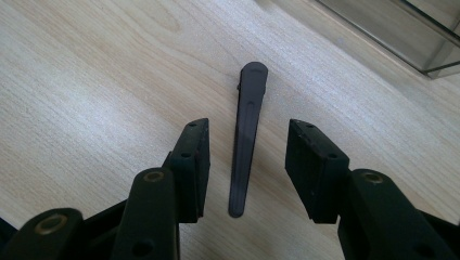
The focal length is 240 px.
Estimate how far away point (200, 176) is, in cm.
8.0
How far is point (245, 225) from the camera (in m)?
0.12
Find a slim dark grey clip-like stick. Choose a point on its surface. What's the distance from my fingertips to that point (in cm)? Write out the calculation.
Where the fingertips would meet: pixel (248, 148), depth ≈ 11.2 cm
Slim dark grey clip-like stick: pixel (254, 72), depth ≈ 11.7 cm
Ahead = object depth − fingertip depth = 11.7 − 11.2 = 0.5 cm
Right of the fingertips ≈ 0.4 cm
Down from the fingertips ≈ -3.7 cm
Straight-line distance = √(ahead² + right² + down²) = √(0.5² + 0.4² + (-3.7)²) = 3.8 cm
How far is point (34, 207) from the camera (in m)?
0.12
